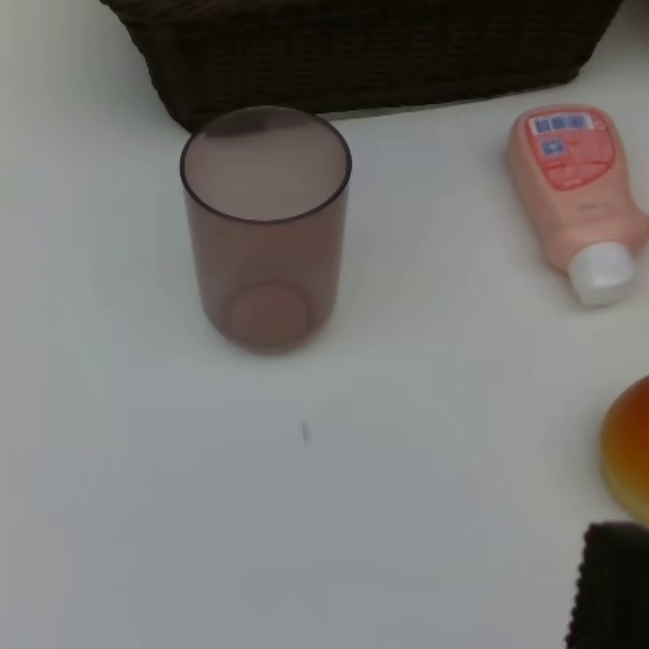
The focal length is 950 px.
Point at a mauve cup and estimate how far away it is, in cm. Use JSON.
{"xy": [266, 229], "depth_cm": 35.9}
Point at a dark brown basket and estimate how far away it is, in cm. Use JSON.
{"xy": [356, 21], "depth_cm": 46.7}
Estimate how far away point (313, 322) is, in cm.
42.3
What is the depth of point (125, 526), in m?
0.386
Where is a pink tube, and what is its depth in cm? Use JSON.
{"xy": [578, 195], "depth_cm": 44.4}
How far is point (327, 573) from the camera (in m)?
0.372
